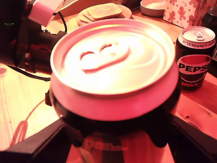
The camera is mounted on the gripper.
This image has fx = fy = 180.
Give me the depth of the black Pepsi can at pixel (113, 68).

The camera is 3.1 in from the black Pepsi can at pixel (113, 68).

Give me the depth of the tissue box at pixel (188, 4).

The camera is 18.8 in from the tissue box at pixel (188, 4).

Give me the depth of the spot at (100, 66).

The camera is 3.1 in from the spot at (100, 66).

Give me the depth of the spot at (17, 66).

The camera is 10.2 in from the spot at (17, 66).

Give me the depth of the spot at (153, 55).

The camera is 3.2 in from the spot at (153, 55).

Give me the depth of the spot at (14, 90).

The camera is 16.2 in from the spot at (14, 90).

